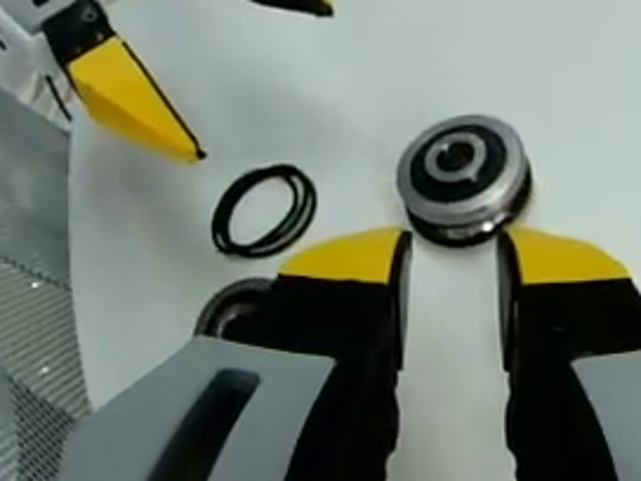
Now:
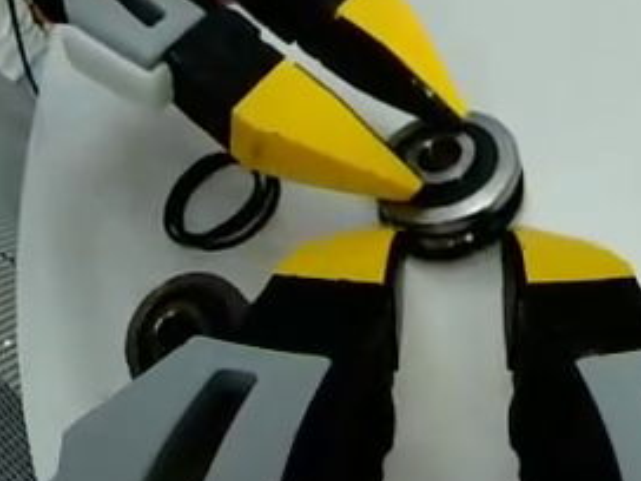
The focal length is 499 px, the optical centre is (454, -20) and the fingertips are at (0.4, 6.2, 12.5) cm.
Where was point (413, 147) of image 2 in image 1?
[432, 150]
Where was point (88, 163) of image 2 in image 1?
[128, 187]
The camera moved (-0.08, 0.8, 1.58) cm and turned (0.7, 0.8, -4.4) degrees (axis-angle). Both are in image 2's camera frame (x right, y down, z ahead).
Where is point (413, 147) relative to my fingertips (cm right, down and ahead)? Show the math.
In image 1: (432, 150)
Lens distortion: small
Without the rotation = (432, 150) rotated by (-0.7, -0.8, 4.4) degrees = (412, 155)
Parallax in y = 155 - 147 = 8 px, too small to triangulate
Depth by eye ≈ 13.3 cm
Right of the camera = (x - centre x) × depth / focal length = (413 - 454) × 13.3 / 499 = -1.1 cm
Down from the camera = (y - centre y) × depth / focal length = (147 - (-20)) × 13.3 / 499 = 4.5 cm
From the fingertips = (right, down, depth) - fingertips = (-1.1, 4.5, 13.3) - (0.4, 6.2, 12.5) = (-1.5, -1.7, 0.8) cm
Between the fingers? maybe
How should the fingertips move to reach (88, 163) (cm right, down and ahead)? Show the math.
In image 1: (128, 187)
Lens distortion: too large to triangulate
Depth by eye ≈ 17.7 cm
Right of the camera ≈ -17.3 cm
Down from the camera ≈ 8.7 cm
From the fingertips = (right, down, depth) - fingertips = (-17.3, 8.7, 17.7) - (0.4, 6.2, 12.5) = (-17.7, 2.5, 5.2) cm
Between the fingers? no
